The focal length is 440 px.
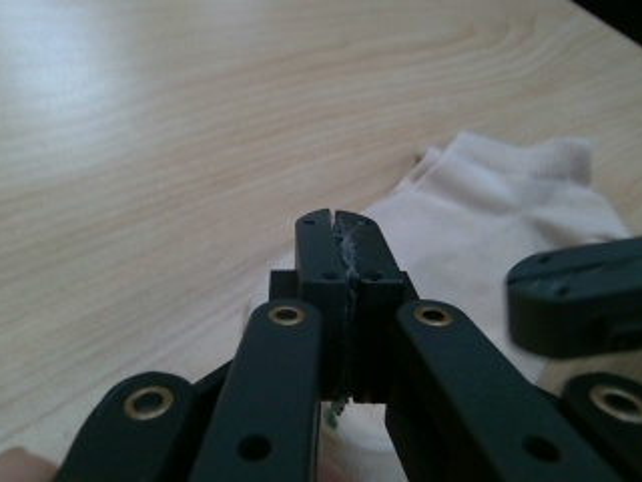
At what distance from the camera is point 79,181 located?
15.0 cm

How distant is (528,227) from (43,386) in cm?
18.5

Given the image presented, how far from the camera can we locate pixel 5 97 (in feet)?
0.530

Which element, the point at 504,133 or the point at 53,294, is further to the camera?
the point at 504,133

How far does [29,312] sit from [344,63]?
0.684 feet

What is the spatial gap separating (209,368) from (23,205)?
83 millimetres

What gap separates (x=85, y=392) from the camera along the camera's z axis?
112mm

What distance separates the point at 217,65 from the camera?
0.711 feet

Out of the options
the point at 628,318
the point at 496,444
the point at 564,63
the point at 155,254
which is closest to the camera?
the point at 496,444

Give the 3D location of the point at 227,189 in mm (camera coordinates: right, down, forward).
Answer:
(-37, -20, 170)

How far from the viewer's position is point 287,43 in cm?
25.0

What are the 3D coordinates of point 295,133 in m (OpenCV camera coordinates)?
(-0.012, -0.050, 0.204)

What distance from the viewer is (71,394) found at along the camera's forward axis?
0.363 ft

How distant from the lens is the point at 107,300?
0.129 m

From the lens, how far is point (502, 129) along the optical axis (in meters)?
0.265

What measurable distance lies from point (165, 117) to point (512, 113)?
0.699 feet

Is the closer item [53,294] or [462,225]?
[53,294]

